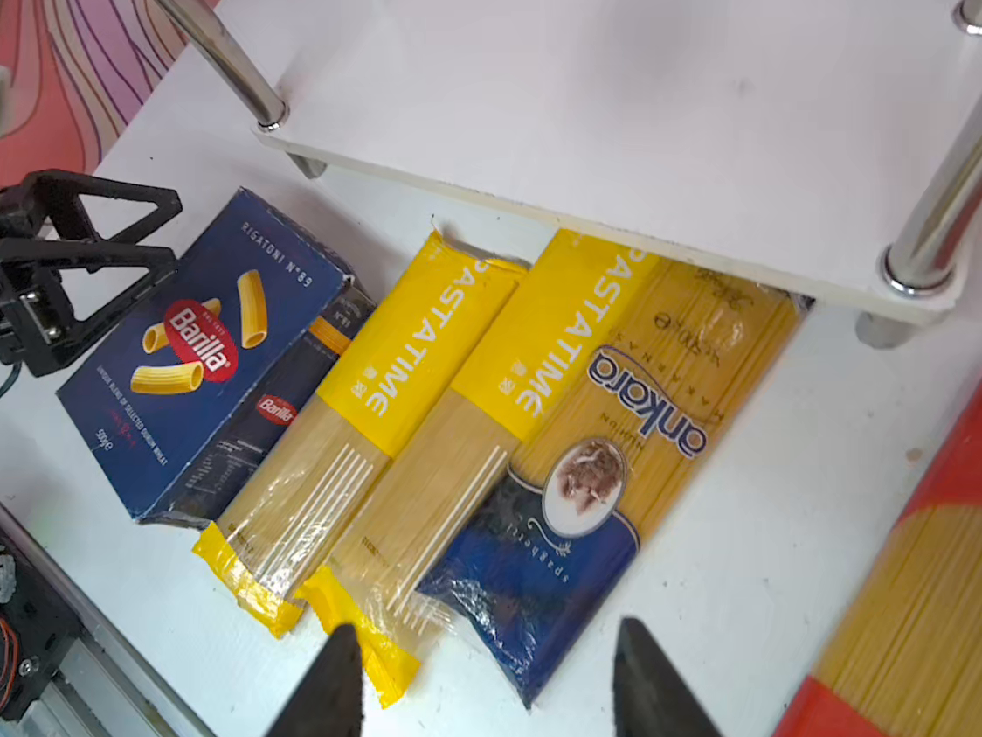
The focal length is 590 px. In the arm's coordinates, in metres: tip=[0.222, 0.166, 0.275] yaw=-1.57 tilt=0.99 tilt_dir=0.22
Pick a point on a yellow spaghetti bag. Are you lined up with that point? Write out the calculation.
Yellow spaghetti bag: pixel (268, 542)
Spot straight below the gripper: (620, 650)
Offset right in the picture ≈ -0.216 m
Offset up in the picture ≈ 0.059 m
Picture right, in the arm's axes = (cos(yaw), sin(yaw)) = (cos(-1.57), sin(-1.57)) = (0.001, -1.000)
Picture up, in the arm's axes = (-sin(yaw), cos(yaw)) = (1.000, 0.001)
Move = offset right * picture right + offset up * picture up = -0.216 * (0.001, -1.000) + 0.059 * (1.000, 0.001) = (0.059, 0.216) m
Goal = tip + move = (0.222, 0.166) + (0.059, 0.216) = (0.281, 0.382) m
Length of the move = sqrt(0.059^2 + 0.216^2) = 0.224 m
Lined up (within 0.02 m)? 0.224 >= 0.02, so no
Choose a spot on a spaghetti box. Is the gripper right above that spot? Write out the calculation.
Spaghetti box: pixel (187, 392)
Spot straight below the gripper: (620, 650)
Offset right in the picture ≈ -0.264 m
Offset up in the picture ≈ 0.145 m
Picture right, in the arm's axes = (cos(yaw), sin(yaw)) = (cos(-1.57), sin(-1.57)) = (0.001, -1.000)
Picture up, in the arm's axes = (-sin(yaw), cos(yaw)) = (1.000, 0.001)
Move = offset right * picture right + offset up * picture up = -0.264 * (0.001, -1.000) + 0.145 * (1.000, 0.001) = (0.145, 0.264) m
Goal = tip + move = (0.222, 0.166) + (0.145, 0.264) = (0.367, 0.430) m
Length of the move = sqrt(0.145^2 + 0.264^2) = 0.301 m
Lined up (within 0.02 m)? 0.301 >= 0.02, so no
